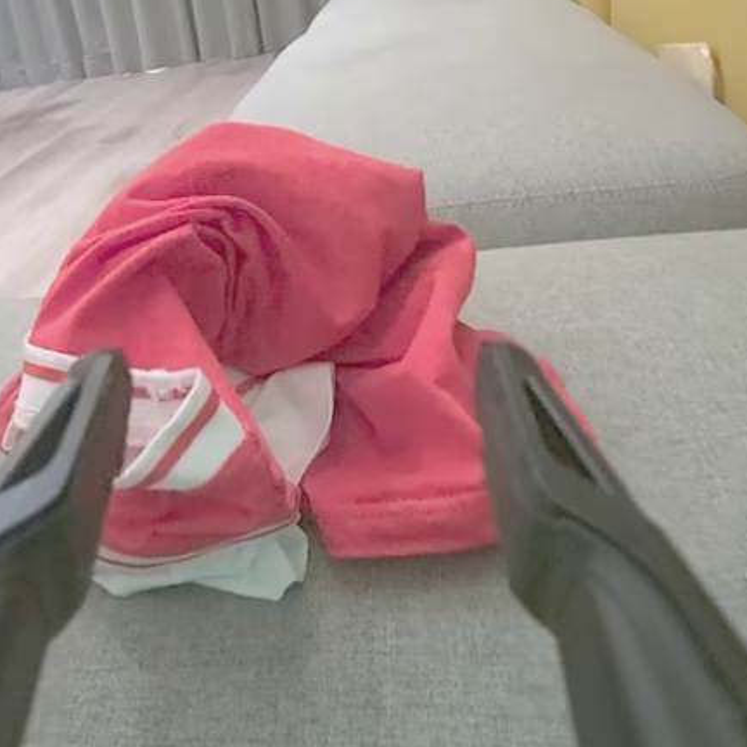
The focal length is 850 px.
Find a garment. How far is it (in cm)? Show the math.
Position in the image: (261, 272)
Opposite edges: (235, 125), (248, 591)
Apparent size = sqrt((248 - 235)**2 + (591 - 125)**2) = 466 px
True size ~ 14.9 cm
Depth = focal length * true size / apparent size = 850 * 14.9 / 466 = 27.2 cm
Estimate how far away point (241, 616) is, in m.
0.249
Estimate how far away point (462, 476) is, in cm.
24.4
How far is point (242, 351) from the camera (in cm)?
28.3
